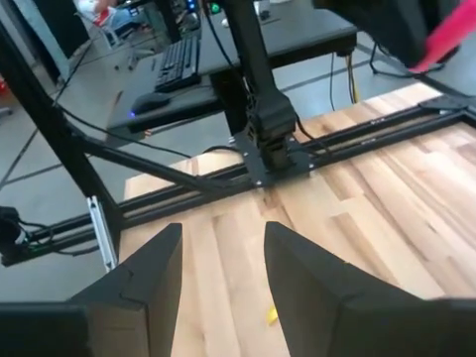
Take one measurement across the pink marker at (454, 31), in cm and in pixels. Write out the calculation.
True size ≈ 1.2 cm
Edges: (445, 20), (461, 39)
Apparent size = sqrt((461 - 445)^2 + (39 - 20)^2) = 25 px
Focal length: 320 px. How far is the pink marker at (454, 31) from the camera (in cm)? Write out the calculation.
Distance = focal length * true size / apparent size = 320 * 1.2 / 25 = 15.4 cm
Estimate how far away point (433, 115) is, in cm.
64.4
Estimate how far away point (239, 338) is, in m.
0.442
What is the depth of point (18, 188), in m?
2.847
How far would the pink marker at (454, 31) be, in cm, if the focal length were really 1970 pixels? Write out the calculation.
Distance = focal length * true size / apparent size = 1970 * 1.2 / 25 = 94.6 cm
